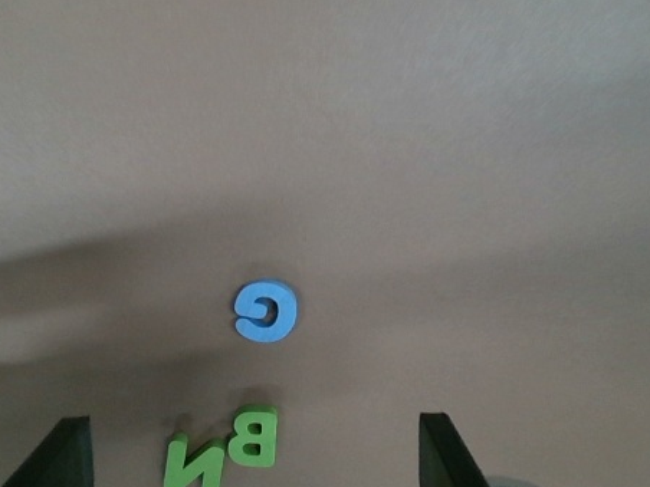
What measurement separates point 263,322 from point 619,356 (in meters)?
0.19

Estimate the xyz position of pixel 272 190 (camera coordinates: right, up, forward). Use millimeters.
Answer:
(-26, 27, 277)

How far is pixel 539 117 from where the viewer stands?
0.912 feet

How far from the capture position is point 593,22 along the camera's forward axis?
0.27 metres

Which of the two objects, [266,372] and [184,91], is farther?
[266,372]

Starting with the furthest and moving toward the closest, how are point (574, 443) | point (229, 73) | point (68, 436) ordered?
point (574, 443) → point (229, 73) → point (68, 436)

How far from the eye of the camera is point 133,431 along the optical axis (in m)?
0.30

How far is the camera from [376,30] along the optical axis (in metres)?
0.27

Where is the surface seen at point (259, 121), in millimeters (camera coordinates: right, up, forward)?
(-32, 60, 271)

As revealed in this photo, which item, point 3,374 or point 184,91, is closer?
point 184,91

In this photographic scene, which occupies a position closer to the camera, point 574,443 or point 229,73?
point 229,73

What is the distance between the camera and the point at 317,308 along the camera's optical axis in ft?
0.95

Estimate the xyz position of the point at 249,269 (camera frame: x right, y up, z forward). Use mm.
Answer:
(-39, -13, 284)

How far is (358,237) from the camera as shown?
0.28 metres

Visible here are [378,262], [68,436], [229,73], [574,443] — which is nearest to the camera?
[68,436]

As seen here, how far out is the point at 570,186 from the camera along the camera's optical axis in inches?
11.22

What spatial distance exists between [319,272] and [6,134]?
17.2cm

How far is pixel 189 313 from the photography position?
0.29 m

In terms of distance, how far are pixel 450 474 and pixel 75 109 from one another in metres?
0.24

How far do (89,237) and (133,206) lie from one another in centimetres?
2.8

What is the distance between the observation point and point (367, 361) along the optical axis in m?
0.30

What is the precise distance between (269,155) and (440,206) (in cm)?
8.9

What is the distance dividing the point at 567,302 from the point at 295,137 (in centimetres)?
16.4
